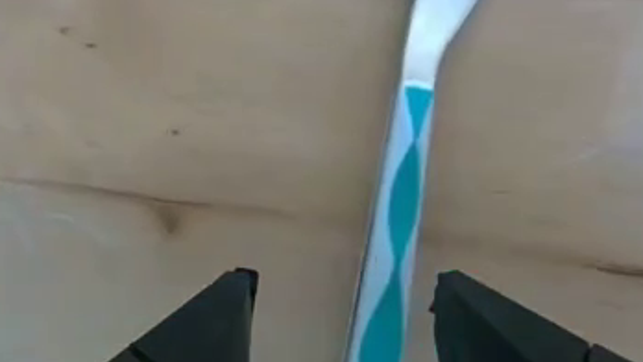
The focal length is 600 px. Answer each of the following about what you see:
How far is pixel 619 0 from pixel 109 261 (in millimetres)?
115

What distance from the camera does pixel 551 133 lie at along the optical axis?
0.117 m

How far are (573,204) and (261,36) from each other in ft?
0.229

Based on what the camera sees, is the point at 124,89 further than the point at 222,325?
Yes

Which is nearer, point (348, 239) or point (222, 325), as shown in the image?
point (222, 325)

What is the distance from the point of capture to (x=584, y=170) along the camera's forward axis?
0.118 metres

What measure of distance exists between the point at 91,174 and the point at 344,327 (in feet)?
0.210

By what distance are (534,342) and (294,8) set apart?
3.01 inches

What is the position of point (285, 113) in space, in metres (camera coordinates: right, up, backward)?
(-0.007, 0.014, -0.123)

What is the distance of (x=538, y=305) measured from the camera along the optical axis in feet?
0.400

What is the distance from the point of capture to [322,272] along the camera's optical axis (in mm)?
126

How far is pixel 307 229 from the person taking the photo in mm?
125

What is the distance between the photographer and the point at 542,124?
117 mm

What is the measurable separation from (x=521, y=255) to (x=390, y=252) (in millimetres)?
27

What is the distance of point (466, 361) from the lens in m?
0.091

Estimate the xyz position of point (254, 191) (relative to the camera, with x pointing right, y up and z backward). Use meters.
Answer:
(-0.014, -0.002, -0.125)

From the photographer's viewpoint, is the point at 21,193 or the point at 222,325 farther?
the point at 21,193

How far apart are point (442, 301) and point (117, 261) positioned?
72 mm

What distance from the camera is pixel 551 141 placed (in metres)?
0.118

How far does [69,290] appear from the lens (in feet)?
0.437

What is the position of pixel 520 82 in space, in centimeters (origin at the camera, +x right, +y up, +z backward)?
(3.8, 1.9, -11.7)
